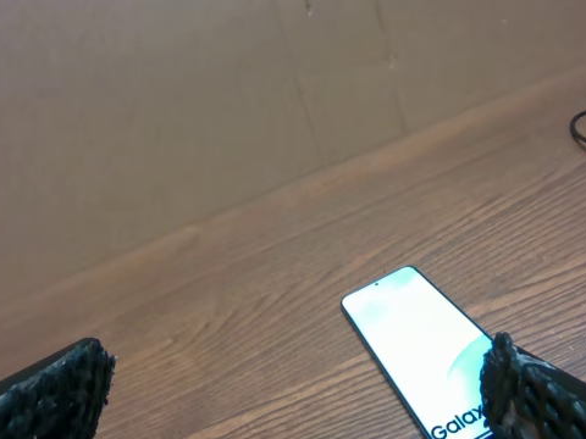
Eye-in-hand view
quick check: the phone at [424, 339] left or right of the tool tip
right
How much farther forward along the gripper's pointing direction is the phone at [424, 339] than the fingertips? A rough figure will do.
15 cm
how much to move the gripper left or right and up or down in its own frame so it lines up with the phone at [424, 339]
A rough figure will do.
right 9 cm, then down 13 cm
